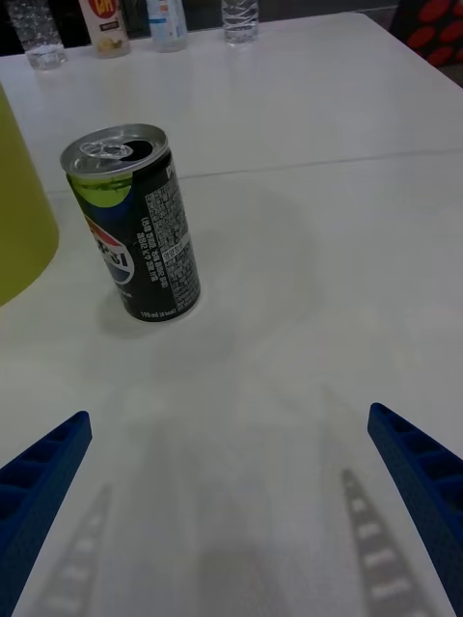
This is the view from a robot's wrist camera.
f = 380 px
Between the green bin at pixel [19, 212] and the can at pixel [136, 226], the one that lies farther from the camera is the green bin.
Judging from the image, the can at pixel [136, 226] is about 11 cm long.
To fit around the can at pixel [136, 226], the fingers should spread 5 cm.
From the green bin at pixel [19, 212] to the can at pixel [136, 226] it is 12 cm.
